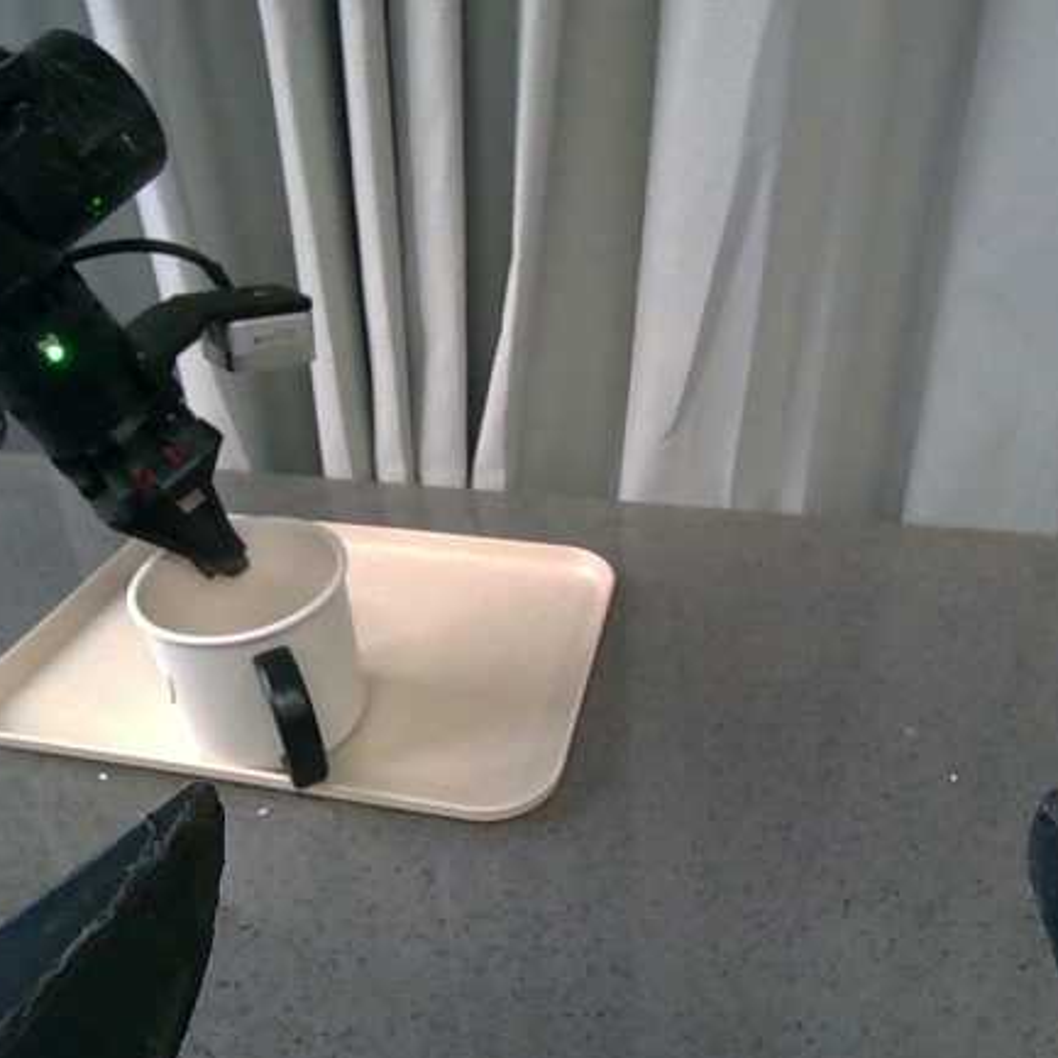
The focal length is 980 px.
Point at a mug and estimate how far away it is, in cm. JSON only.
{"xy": [257, 648], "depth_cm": 40.4}
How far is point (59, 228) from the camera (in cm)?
32.7
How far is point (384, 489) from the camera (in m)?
0.707
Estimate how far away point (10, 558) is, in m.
0.627
